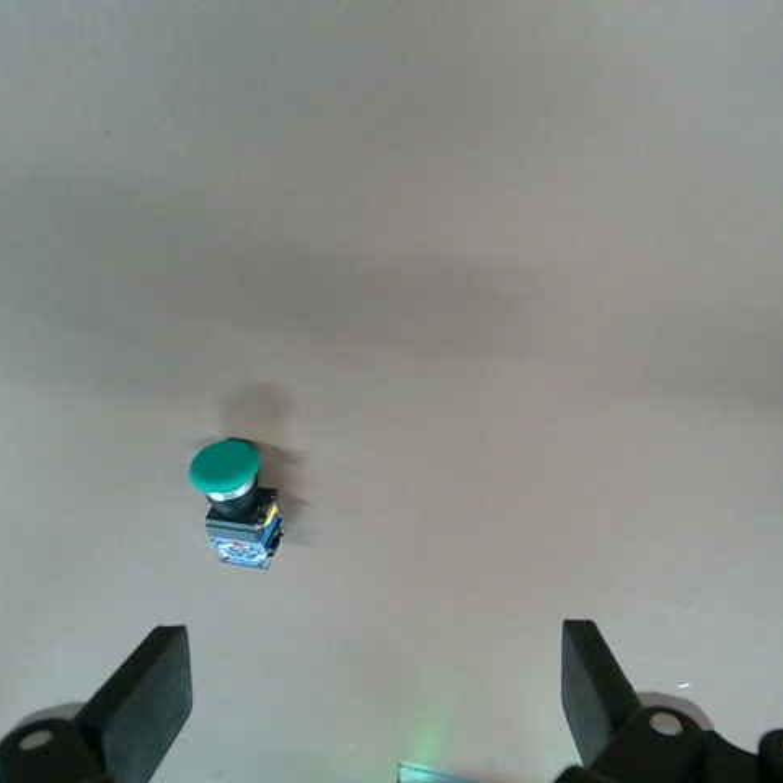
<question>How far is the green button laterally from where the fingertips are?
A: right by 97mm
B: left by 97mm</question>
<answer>B</answer>
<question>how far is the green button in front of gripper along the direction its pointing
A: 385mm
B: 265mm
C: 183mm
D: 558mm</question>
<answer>C</answer>
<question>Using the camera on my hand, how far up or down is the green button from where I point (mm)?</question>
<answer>Up by 10mm.</answer>
